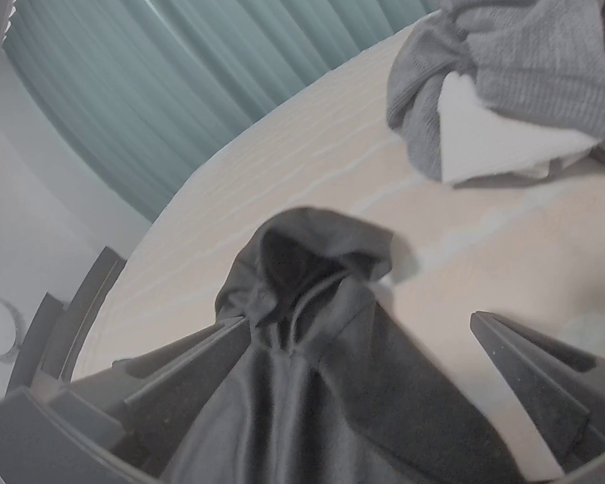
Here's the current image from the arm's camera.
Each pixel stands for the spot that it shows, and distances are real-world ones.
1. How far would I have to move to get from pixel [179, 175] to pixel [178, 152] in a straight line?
0.23 m
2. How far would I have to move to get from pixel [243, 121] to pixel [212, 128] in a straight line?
0.23 m
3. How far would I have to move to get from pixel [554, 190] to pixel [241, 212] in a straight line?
0.37 m
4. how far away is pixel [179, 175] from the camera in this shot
1.85 m
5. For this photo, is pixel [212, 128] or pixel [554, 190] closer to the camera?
pixel [554, 190]
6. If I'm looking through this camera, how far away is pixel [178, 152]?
1.67 m
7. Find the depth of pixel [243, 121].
1.41 m
